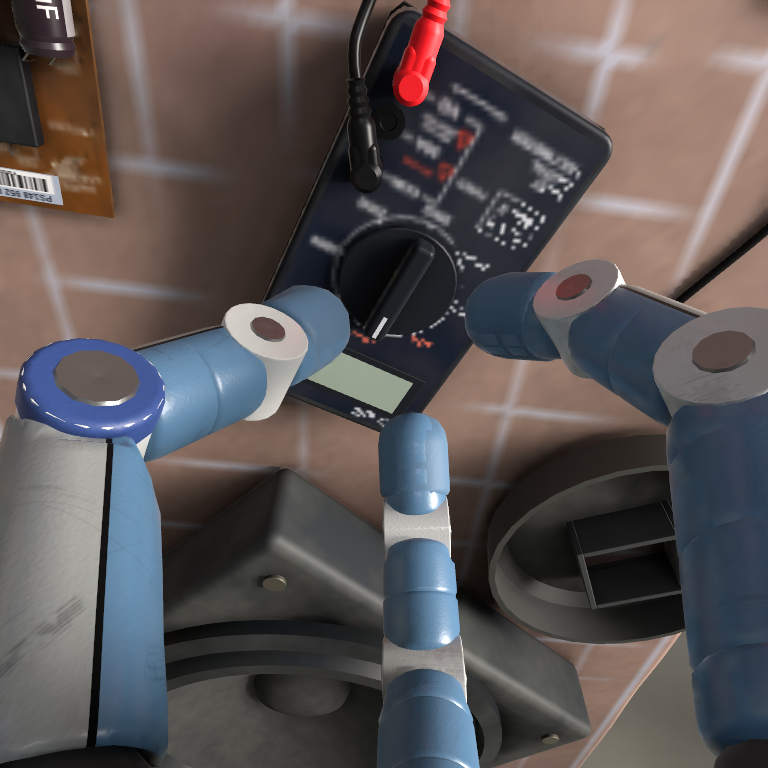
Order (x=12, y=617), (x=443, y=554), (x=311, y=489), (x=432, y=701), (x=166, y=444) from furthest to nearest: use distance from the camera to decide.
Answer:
(x=311, y=489) → (x=443, y=554) → (x=432, y=701) → (x=166, y=444) → (x=12, y=617)

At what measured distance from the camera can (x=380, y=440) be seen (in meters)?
0.146

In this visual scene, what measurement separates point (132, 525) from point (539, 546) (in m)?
0.262

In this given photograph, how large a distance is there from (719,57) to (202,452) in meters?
0.240

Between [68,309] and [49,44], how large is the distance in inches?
3.79

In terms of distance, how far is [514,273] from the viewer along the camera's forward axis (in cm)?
12.1

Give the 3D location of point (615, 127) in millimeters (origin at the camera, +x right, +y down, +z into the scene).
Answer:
(71, -79, 175)

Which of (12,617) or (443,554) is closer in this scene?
(12,617)

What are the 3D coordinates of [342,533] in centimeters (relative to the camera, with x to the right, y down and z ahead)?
(-1.9, 6.9, 26.2)

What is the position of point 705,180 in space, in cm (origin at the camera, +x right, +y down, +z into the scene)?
(10.4, -6.6, 18.4)

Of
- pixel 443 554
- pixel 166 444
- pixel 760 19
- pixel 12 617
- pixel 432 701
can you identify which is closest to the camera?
pixel 12 617

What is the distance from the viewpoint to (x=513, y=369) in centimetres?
23.0

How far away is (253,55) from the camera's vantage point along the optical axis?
0.538 feet

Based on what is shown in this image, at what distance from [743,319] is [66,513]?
86 mm

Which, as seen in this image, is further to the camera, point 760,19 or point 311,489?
point 311,489

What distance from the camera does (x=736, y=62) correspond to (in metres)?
0.164

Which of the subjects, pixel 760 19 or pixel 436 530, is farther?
pixel 760 19

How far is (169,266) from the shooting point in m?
0.205

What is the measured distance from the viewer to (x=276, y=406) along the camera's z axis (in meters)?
0.111

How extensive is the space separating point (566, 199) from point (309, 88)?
0.272 feet

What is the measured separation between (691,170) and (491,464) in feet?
0.465

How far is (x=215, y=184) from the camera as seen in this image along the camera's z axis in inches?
7.34

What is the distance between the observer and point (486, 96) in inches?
5.82
